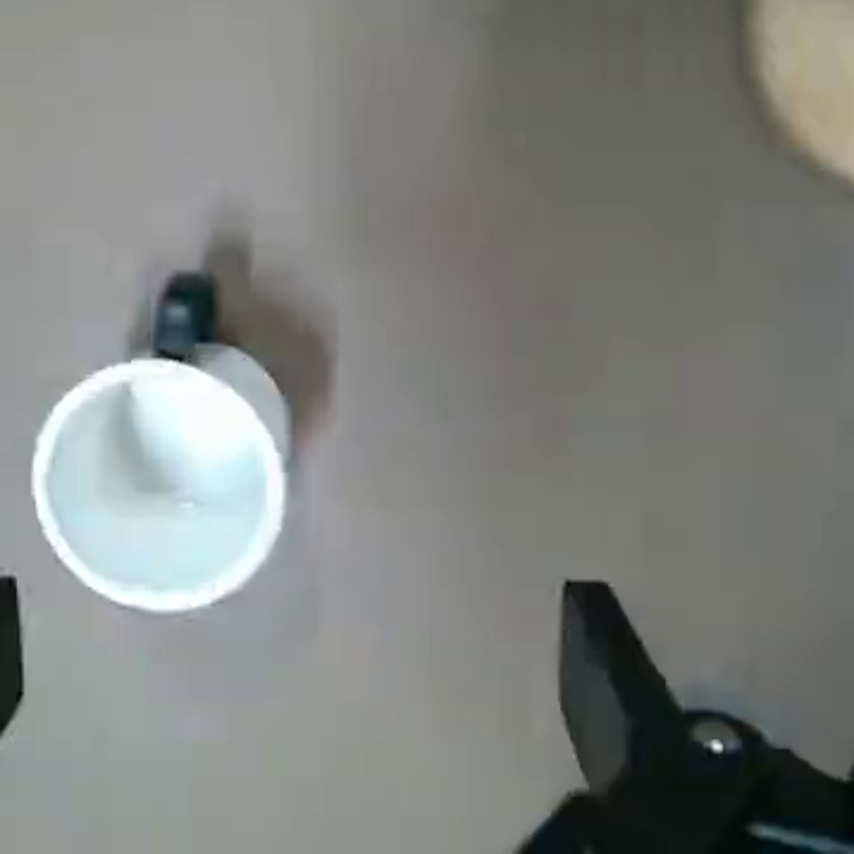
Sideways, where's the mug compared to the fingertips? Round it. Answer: 8 cm to the left
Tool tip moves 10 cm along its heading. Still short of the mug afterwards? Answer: yep
